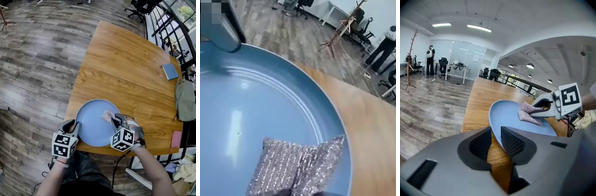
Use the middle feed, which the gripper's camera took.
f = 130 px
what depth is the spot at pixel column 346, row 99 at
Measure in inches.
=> 11.2 in.
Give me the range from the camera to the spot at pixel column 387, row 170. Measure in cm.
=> 20.5 cm.
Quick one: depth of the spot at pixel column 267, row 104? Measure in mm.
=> 167 mm.
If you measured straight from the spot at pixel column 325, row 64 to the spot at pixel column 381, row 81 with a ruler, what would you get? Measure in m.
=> 2.148 m.
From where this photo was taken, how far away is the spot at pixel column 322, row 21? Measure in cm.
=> 440.1 cm.
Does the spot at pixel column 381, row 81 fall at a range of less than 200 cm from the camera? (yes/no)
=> No.
